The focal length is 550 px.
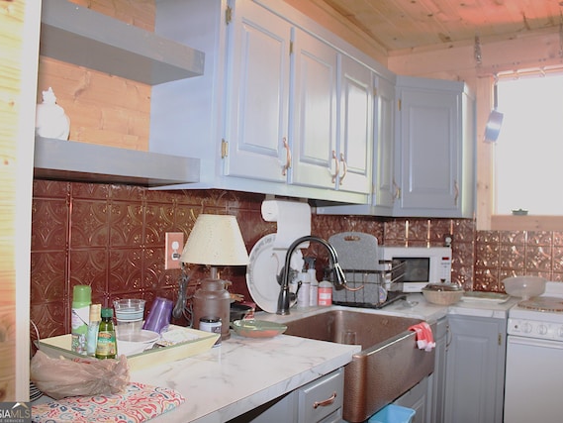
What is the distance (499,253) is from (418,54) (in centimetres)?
142

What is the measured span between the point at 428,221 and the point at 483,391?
3.91ft

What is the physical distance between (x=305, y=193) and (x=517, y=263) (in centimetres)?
176

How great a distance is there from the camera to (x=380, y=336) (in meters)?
2.59

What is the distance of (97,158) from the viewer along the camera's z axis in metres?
1.46

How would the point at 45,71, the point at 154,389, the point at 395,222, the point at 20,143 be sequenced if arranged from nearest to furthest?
1. the point at 20,143
2. the point at 154,389
3. the point at 45,71
4. the point at 395,222

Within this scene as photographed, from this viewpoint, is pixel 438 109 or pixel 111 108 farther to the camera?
pixel 438 109

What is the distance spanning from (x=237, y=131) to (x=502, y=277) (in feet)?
7.39

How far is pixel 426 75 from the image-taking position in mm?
3664

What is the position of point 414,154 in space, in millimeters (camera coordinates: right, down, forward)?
(777, -336, 3192)

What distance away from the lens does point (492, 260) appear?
3423 millimetres

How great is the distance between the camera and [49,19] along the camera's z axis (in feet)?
4.58

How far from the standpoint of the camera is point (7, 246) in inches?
37.7

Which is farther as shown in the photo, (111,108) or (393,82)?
(393,82)

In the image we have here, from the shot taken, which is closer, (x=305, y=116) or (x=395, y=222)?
(x=305, y=116)

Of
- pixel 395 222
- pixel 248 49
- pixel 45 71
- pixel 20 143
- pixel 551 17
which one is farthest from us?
pixel 395 222

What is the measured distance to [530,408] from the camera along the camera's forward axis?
269cm

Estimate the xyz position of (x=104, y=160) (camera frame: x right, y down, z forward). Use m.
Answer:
(-0.48, -0.14, 1.47)

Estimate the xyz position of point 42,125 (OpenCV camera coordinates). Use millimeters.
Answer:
(-631, -227, 1443)

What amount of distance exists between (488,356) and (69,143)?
232cm

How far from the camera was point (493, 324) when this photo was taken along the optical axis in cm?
279

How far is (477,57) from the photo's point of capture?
3.42 meters

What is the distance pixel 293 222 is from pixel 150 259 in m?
0.85
